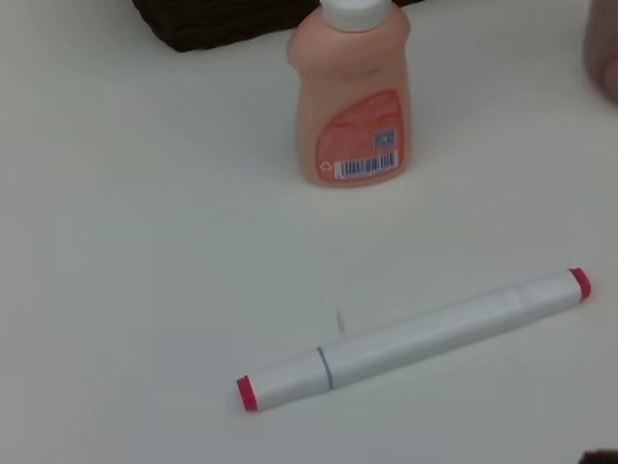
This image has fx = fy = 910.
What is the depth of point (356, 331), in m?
0.400
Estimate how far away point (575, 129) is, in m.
0.456
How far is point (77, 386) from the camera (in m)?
0.396
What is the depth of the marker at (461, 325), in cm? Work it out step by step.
Real span ≈ 15.6 cm
Edges: (241, 396), (589, 284)
Span in the image = √((589 - 241)² + (396 - 284)²) = 366 px
Depth = focal length · real span / span in the image = 910 · 15.6 / 366 = 38.8 cm
